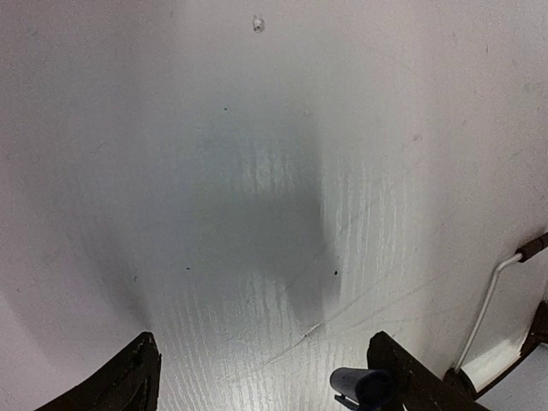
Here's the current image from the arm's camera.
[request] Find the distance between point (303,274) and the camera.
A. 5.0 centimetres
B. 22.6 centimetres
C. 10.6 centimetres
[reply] C. 10.6 centimetres
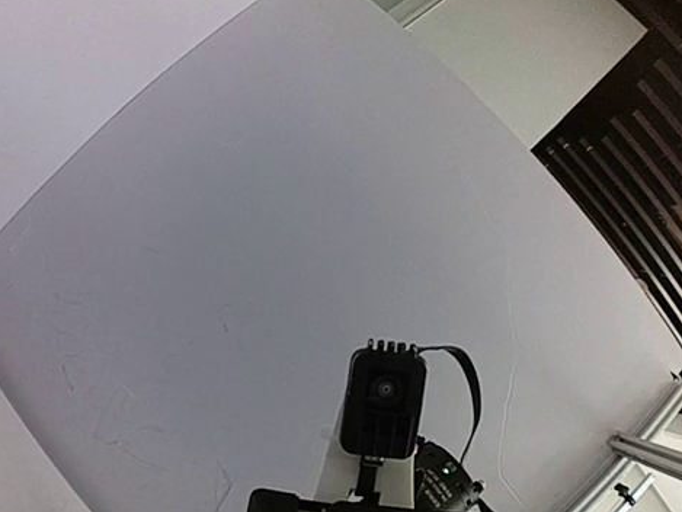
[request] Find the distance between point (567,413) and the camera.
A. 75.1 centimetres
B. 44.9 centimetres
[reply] A. 75.1 centimetres
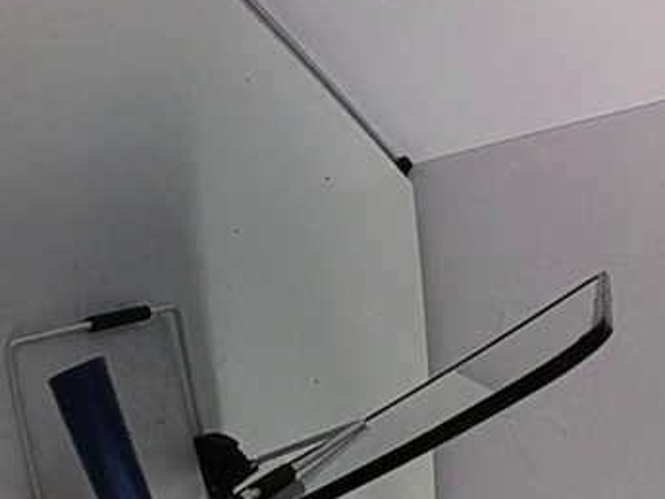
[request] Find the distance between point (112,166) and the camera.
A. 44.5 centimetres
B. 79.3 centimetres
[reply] A. 44.5 centimetres
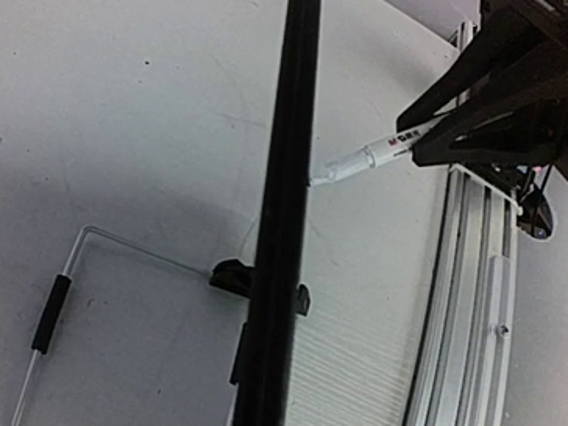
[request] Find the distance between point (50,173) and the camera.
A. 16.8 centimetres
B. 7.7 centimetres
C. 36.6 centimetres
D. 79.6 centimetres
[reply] C. 36.6 centimetres
